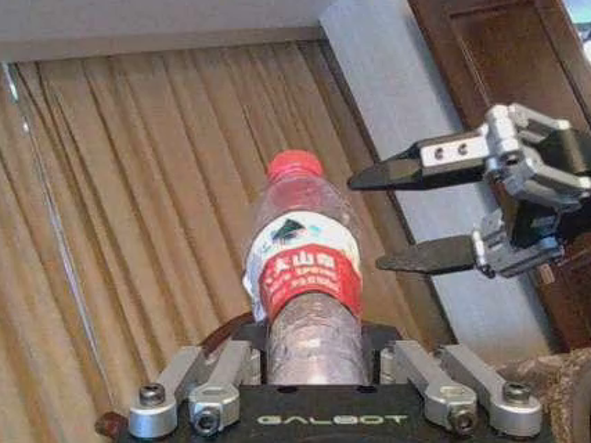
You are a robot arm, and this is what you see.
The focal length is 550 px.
For my depth test, please say which of the point at (377, 206) and the point at (94, 187) is the farther object. Answer in a sentence.
Comparing the point at (94, 187) and the point at (377, 206), the more distant object is the point at (377, 206).
How far from the point at (377, 206) is the point at (54, 121)? Give it in m. Answer in a sentence.
As the crow flies, the point at (54, 121) to the point at (377, 206) is 1.65 m.
Based on this photo, what's the distance between the point at (234, 270) and the point at (497, 50)? Give it in m. Answer in a sentence.
Taking depth into account, the point at (234, 270) and the point at (497, 50) are 1.46 m apart.
Find the distance between the point at (54, 121) and the camera. Give it in m. Answer in a sentence.
The camera sees the point at (54, 121) at a depth of 2.22 m.
Now find how far the point at (368, 209) is from the point at (281, 2). Give it in m. Answer in a sentence.
In the real scene, the point at (281, 2) and the point at (368, 209) are separated by 1.14 m, point to point.
